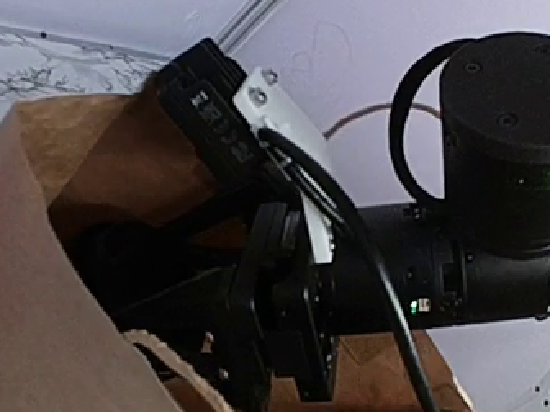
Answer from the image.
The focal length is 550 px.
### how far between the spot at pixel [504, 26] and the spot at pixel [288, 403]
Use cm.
Approximately 64.6 centimetres.

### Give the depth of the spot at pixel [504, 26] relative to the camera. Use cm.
Approximately 73.1 centimetres.

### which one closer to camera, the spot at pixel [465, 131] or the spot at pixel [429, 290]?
The spot at pixel [465, 131].

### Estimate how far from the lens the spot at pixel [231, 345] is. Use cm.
Approximately 20.4 centimetres.

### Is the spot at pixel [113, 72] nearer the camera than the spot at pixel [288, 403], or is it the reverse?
The spot at pixel [288, 403].

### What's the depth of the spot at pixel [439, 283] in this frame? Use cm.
Approximately 21.1 centimetres.

